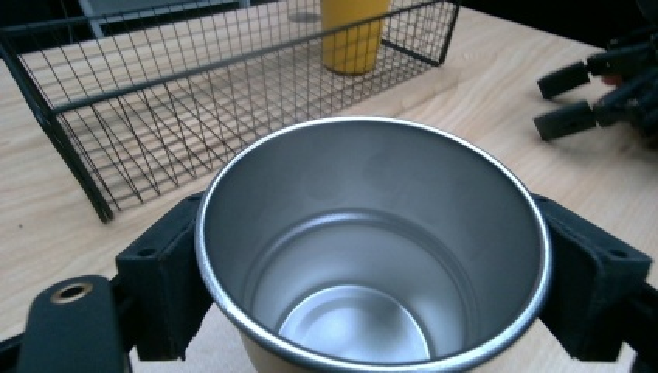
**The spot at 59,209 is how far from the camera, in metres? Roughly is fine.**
0.22 m or so.

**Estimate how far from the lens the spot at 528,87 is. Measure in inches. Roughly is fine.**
Roughly 14 in from the viewpoint.

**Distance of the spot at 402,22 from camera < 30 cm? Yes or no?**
no

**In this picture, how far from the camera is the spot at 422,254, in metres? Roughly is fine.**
0.12 m, roughly.

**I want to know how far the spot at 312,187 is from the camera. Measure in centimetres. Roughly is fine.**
11 cm from the camera.

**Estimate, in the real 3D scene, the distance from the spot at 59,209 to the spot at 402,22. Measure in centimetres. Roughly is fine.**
Around 48 cm, point to point.

